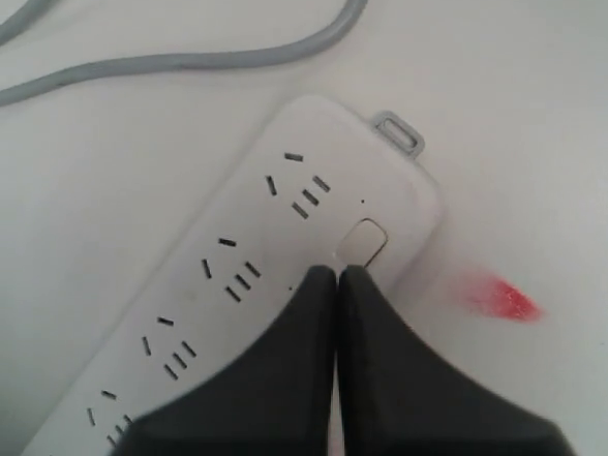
Q: what sideways move puts the gripper in line with the power strip at x=325, y=191?
A: left by 0.3 centimeters
Q: I need the approach-axis distance from the fingertips to the power strip at x=325, y=191.
a) 26.7 centimeters b) 10.8 centimeters c) 6.8 centimeters d) 16.9 centimeters
A: c
Q: In the picture from the camera on the wrist, what's the up/down difference between the power strip at x=325, y=191 and the gripper's direction line?
A: up by 0.9 centimeters
